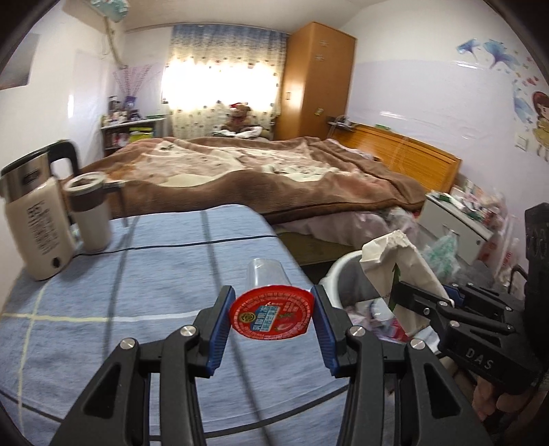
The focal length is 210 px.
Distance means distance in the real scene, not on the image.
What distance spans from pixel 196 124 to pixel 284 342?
2.708m

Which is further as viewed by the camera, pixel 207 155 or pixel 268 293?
pixel 207 155

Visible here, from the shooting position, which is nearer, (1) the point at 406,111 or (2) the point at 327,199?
(2) the point at 327,199

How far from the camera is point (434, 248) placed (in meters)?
0.752

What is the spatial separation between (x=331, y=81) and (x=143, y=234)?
2296mm

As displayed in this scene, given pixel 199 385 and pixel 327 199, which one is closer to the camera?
pixel 199 385

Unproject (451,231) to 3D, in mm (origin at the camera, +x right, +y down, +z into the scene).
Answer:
(796, -21, 679)

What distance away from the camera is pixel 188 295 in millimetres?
267

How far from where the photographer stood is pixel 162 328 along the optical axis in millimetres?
215

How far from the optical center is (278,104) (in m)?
2.320

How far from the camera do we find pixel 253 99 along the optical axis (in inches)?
89.96

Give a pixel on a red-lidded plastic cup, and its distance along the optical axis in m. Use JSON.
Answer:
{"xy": [271, 317], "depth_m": 0.106}

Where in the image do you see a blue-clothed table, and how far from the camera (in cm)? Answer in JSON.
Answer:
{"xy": [103, 309], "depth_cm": 20.9}

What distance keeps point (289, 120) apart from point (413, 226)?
6.074 feet

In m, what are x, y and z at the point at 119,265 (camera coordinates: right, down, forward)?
(-0.255, 0.048, 0.286)

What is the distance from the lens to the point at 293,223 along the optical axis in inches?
26.64

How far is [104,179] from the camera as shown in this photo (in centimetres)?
27.1

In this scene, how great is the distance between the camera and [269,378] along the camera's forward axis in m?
0.188

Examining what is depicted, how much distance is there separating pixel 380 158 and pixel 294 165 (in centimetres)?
83.1
